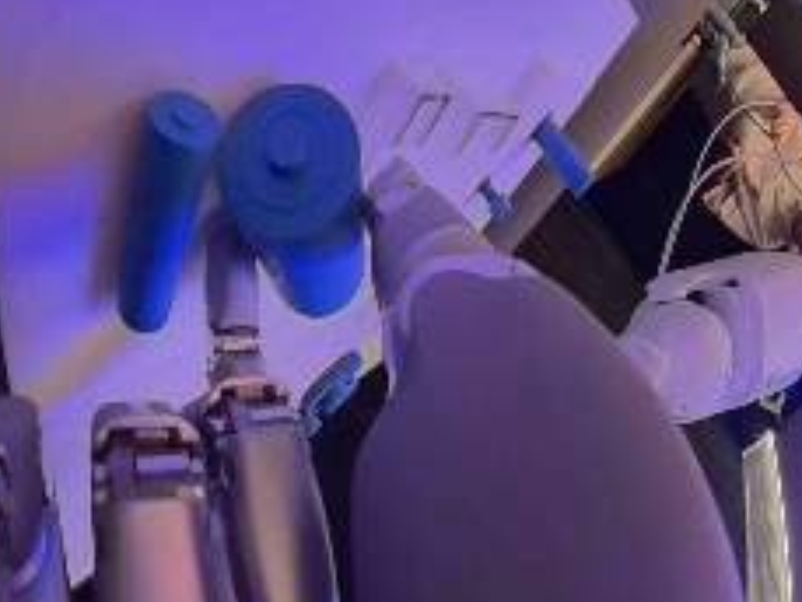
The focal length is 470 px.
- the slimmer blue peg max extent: 4.9 centimetres
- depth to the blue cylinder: 10.8 centimetres
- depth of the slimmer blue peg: 8.7 centimetres
